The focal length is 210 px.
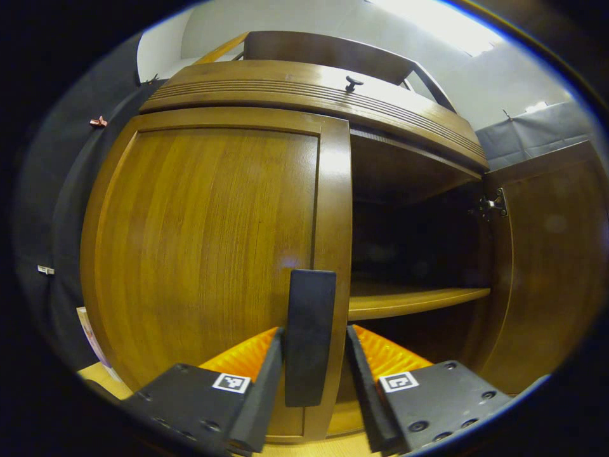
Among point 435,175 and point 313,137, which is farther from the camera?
point 435,175

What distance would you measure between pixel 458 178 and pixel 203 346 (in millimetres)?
439

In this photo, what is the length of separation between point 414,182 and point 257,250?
0.324m

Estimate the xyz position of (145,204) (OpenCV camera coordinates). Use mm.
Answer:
(-145, -26, 142)

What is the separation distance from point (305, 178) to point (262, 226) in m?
0.061

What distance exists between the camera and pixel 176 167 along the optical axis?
15.4 cm

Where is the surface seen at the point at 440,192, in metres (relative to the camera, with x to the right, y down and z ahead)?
(0.282, -0.088, 0.349)

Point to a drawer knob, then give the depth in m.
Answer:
(352, 81), 0.198 m

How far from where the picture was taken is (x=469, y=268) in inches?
10.84

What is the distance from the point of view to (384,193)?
0.433 m

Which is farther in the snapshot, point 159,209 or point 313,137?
point 313,137

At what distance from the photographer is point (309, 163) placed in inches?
7.03

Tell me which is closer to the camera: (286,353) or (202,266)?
(286,353)

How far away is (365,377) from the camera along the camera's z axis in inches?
2.56

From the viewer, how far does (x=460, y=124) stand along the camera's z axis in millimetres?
257

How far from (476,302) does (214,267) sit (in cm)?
40.1

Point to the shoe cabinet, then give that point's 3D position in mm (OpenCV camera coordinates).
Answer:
(315, 95), at (11, -182, 196)

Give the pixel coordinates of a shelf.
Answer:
(410,301)

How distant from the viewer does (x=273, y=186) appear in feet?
0.552

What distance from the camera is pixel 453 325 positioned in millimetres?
276
